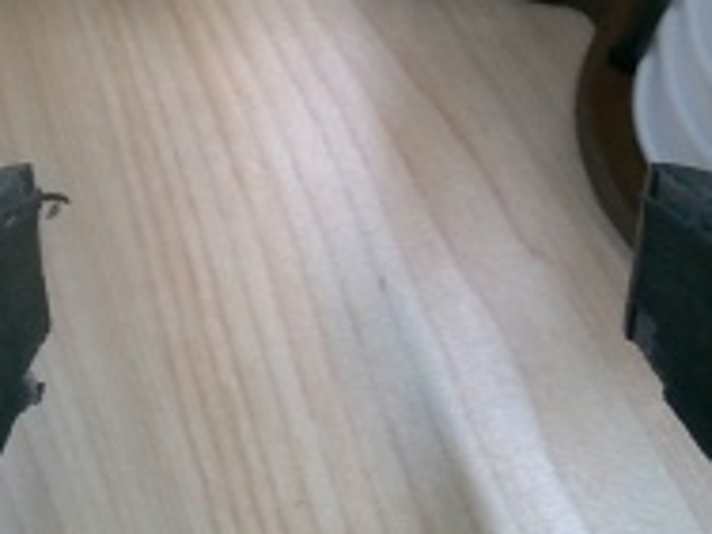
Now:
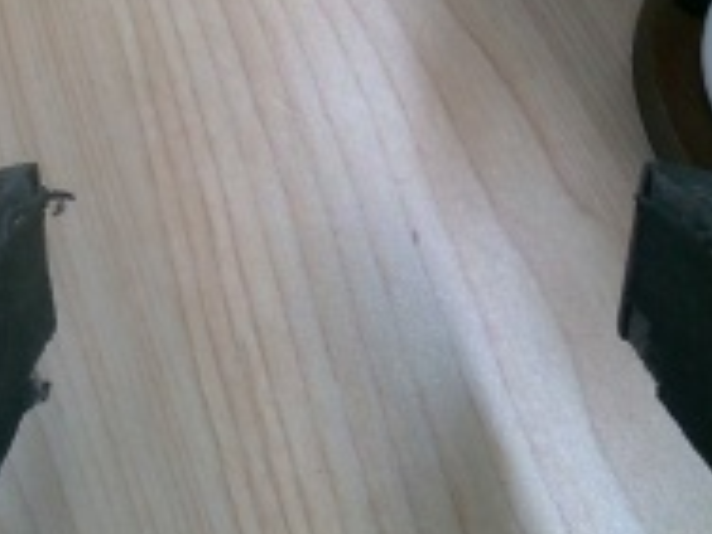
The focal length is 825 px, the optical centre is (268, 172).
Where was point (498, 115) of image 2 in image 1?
[454, 169]
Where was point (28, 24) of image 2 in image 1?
[22, 99]
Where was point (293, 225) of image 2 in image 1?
[270, 276]
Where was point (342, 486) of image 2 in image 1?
[321, 517]
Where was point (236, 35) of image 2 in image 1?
[214, 103]
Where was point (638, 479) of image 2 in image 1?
[592, 500]
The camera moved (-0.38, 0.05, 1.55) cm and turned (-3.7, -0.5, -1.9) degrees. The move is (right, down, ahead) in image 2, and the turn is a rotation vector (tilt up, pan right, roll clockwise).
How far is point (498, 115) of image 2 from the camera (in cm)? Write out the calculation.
In image 1: (454, 169)
Lens distortion: small
Without the rotation = (454, 169) rotated by (3.7, 0.5, 1.9) degrees = (463, 122)
Shift in x = 463 - 498 = -35 px
Pixels from centre = 463 - 268 = 195 px
Depth = (focal length * move right - pixels from centre * move ahead) / shift = (825 * (-0.38) - 195 * 1.55) / (-35) = (-313.5 - 302.25) / (-35) = -615.75 / (-35) = 17.6 cm
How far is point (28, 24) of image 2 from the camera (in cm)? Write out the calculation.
In image 1: (22, 99)
Lens distortion: small
Without the rotation = (22, 99) rotated by (3.7, 0.5, 1.9) degrees = (31, 37)
Shift in y = 37 - 24 = 13 px
Pixels from centre = 37 - 172 = -135 px
Depth = (focal length * move down - pixels from centre * move ahead) / shift = (825 * 0.05 - (-135) * 1.55) / 13 = (41.25 - (-209.25)) / 13 = 250.5 / 13 = 19.3 cm
